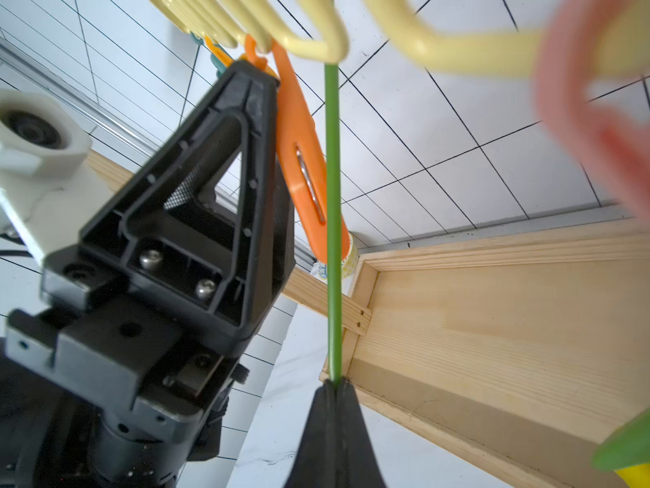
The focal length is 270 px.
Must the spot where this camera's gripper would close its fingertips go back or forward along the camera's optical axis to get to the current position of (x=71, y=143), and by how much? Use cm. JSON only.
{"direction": "forward", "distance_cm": 3.3}

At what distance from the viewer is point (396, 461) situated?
0.363 meters

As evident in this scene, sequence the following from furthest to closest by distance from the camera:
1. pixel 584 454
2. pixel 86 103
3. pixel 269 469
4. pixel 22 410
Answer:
pixel 86 103 > pixel 269 469 > pixel 584 454 > pixel 22 410

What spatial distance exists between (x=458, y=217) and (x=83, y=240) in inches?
18.46

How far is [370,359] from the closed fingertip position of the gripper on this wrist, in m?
0.412

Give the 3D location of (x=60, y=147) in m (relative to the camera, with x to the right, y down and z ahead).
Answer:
(-0.116, -0.040, 0.124)

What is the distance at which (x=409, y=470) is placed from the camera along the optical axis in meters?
0.345

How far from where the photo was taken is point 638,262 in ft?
0.848

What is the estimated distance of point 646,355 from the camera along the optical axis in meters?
0.228

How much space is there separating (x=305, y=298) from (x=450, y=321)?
0.224 meters

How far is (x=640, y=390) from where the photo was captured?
0.727ft

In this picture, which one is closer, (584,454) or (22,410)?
(22,410)

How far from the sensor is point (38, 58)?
600 mm

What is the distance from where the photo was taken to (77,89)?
0.639 metres

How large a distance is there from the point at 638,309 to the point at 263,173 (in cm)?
35.9

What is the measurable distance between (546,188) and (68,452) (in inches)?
18.67

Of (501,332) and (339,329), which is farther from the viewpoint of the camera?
(501,332)

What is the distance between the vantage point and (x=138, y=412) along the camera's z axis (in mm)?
89

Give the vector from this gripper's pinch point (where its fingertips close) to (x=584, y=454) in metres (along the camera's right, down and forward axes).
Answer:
(0.224, 0.121, 0.135)

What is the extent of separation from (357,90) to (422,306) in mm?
314

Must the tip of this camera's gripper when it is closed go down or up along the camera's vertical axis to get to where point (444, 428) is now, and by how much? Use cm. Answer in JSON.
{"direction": "down", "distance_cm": 14.9}

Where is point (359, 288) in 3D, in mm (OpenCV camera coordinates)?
(68, 83, 536)

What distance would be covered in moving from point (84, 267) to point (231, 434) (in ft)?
2.542

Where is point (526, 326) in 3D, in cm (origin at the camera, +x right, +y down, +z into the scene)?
(23.6, 9.0, 30.9)

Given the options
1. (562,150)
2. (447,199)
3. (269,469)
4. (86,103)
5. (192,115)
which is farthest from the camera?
(86,103)

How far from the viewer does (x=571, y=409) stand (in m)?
0.249

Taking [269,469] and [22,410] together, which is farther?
[269,469]
